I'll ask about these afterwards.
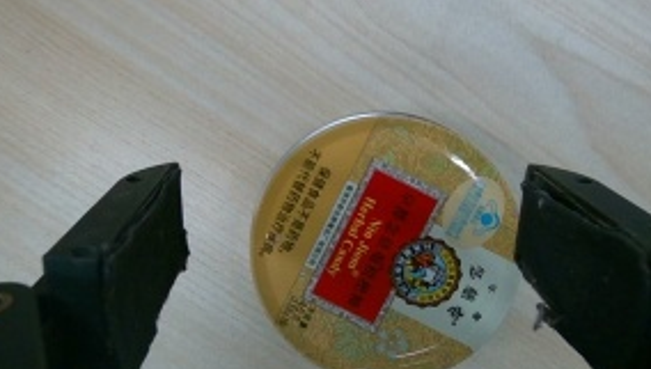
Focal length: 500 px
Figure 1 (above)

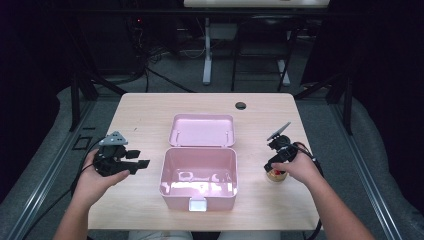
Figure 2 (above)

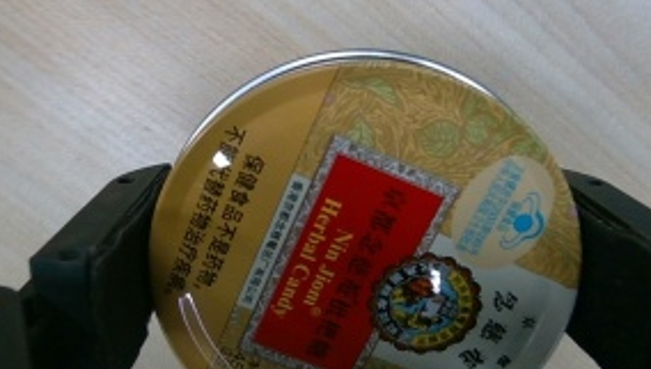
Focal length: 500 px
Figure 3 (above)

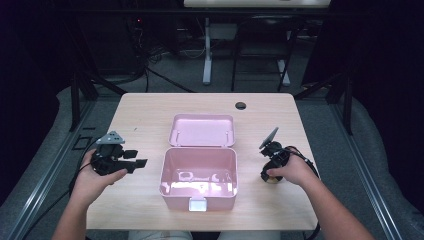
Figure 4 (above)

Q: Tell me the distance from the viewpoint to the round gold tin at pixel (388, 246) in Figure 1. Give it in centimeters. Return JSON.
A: {"result_cm": 12.9}
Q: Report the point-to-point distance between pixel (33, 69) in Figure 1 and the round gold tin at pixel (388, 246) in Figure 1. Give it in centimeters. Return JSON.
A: {"result_cm": 11.8}
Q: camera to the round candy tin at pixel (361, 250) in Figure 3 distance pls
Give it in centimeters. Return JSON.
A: {"result_cm": 7.0}
